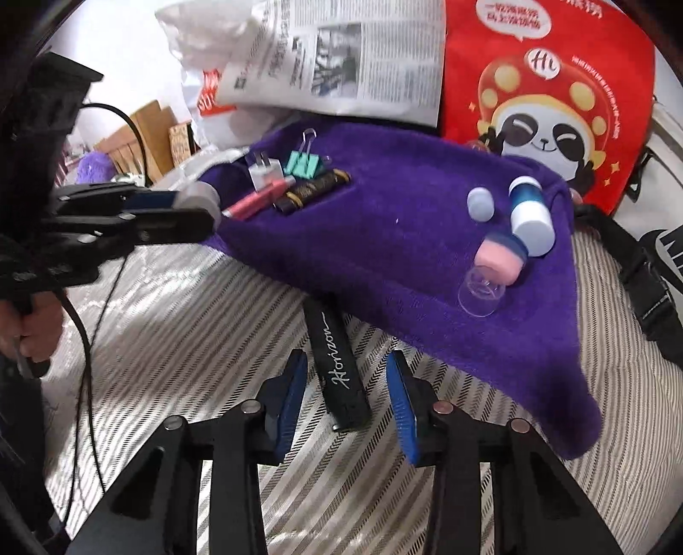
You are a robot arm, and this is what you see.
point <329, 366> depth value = 130 mm
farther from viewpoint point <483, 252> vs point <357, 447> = point <483, 252>
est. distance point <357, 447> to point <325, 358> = 49 mm
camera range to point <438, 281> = 164 mm
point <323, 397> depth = 125 mm
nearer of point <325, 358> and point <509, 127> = point <325, 358>
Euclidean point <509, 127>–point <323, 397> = 287 mm
